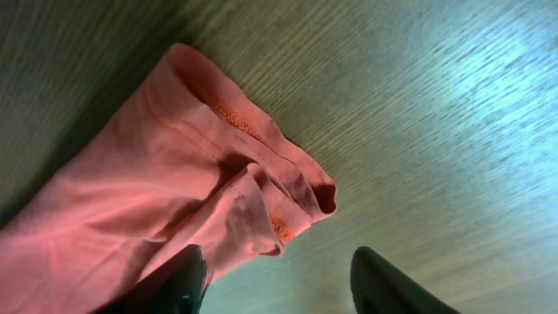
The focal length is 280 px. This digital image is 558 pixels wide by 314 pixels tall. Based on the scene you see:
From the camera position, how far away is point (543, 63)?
124mm

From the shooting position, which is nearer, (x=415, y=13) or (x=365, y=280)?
(x=365, y=280)

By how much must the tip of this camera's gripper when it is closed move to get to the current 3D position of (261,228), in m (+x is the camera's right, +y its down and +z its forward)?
(-0.009, 0.008, 0.073)

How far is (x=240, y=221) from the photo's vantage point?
0.565ft

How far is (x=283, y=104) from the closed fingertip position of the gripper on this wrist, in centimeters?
7.9

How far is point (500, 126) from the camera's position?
0.474ft

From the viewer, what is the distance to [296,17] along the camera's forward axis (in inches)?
4.74

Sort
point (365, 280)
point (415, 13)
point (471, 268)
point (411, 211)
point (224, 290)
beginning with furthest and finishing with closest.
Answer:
1. point (224, 290)
2. point (471, 268)
3. point (411, 211)
4. point (415, 13)
5. point (365, 280)

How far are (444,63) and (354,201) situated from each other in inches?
3.67

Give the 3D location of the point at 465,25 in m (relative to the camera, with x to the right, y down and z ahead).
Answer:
(0.079, -0.055, 0.118)

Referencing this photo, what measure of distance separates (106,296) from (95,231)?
0.106 m

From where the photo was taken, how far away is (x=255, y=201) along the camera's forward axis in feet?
0.527

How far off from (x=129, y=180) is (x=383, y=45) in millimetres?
149

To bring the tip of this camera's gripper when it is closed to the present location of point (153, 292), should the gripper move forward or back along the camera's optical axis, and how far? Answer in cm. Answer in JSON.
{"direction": "back", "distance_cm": 3.4}

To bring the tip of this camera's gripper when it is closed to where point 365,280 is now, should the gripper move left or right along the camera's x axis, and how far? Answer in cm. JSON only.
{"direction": "right", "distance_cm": 2.6}

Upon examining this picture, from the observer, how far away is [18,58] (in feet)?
0.456

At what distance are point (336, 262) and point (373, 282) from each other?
158 millimetres

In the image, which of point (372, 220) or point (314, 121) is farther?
point (372, 220)

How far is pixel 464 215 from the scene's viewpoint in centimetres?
18.3

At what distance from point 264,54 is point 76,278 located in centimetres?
26.3

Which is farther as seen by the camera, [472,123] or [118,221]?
[118,221]

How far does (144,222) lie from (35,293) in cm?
18.9

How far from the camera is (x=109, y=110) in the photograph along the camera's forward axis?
154mm

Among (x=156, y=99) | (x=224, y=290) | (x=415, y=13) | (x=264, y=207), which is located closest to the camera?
(x=415, y=13)

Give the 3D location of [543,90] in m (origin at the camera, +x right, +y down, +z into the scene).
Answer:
(0.125, -0.031, 0.132)

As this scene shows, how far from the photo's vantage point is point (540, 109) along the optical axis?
13.7 centimetres

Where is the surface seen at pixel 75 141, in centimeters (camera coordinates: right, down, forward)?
(-12.1, -0.9, 16.8)
